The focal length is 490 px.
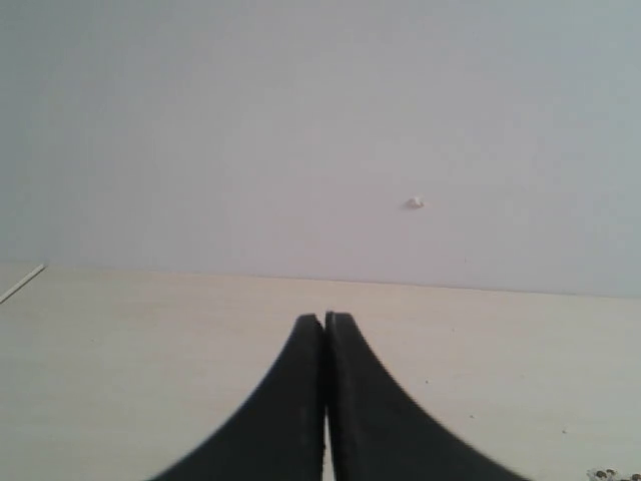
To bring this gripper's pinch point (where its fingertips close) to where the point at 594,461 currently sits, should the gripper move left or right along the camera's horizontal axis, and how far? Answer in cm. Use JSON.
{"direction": "right", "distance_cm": 23.0}

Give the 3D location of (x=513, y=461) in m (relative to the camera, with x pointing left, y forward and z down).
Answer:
(-0.161, 0.413, 0.202)

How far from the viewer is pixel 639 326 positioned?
2.133 ft

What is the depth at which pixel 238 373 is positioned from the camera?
502mm

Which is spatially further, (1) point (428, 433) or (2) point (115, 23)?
(2) point (115, 23)

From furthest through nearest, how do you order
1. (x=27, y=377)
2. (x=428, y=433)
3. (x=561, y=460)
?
1. (x=27, y=377)
2. (x=561, y=460)
3. (x=428, y=433)

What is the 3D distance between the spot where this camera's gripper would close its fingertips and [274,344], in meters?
0.45

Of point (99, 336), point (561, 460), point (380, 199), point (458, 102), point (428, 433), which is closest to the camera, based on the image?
point (428, 433)

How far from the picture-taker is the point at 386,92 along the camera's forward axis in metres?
0.59

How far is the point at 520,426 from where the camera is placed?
1.488ft

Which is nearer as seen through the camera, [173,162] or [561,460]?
[561,460]

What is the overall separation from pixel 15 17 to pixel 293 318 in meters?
0.47

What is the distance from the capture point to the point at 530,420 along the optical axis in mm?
463

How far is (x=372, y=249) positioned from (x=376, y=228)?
32 mm

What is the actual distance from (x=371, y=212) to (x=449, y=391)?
255mm

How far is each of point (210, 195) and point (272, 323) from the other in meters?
0.19

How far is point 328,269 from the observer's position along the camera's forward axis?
2.308ft

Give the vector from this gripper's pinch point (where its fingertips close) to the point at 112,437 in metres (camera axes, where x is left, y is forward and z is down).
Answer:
(0.172, 0.291, 0.149)

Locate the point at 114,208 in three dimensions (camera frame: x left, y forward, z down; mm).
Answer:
(272, 662, -12)

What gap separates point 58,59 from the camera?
1.898 ft

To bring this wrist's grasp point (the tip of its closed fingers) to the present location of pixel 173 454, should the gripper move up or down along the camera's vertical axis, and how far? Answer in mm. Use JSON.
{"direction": "down", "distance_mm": 157}

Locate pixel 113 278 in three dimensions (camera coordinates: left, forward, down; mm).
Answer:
(283, 685, 83)

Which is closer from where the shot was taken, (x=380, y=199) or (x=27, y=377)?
(x=27, y=377)

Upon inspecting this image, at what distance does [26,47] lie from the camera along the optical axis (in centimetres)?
57.2

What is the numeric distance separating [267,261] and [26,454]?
368mm

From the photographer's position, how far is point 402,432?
0.07 metres

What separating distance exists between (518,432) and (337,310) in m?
0.26
